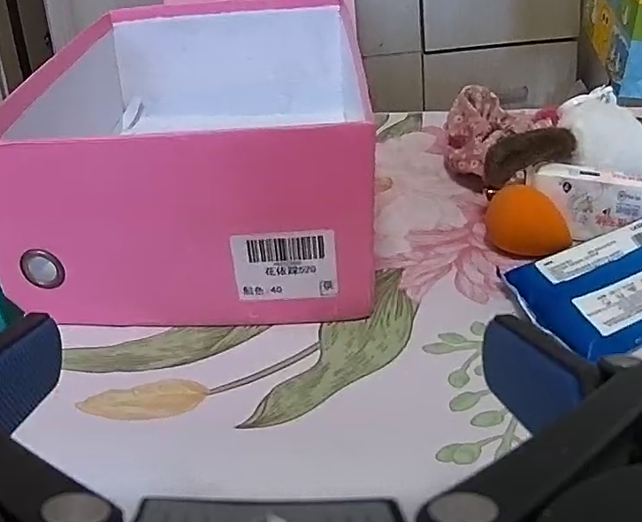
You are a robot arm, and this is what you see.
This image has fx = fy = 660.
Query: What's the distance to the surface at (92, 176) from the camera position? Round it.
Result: roughly 29 cm
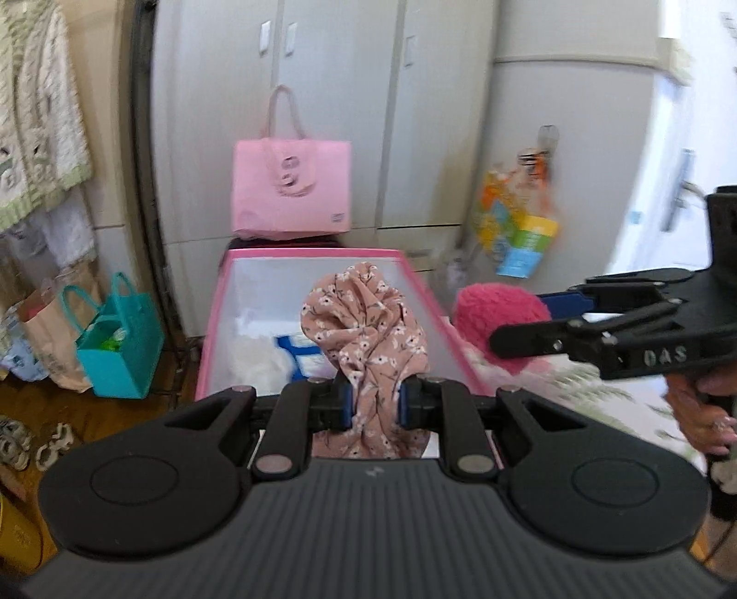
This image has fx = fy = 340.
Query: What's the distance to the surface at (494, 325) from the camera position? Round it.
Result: roughly 18 cm
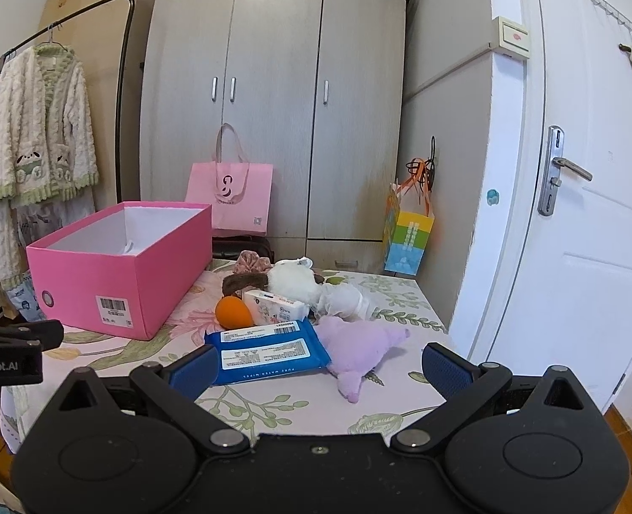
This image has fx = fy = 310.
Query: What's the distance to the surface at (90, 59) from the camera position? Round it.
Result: roughly 96 cm
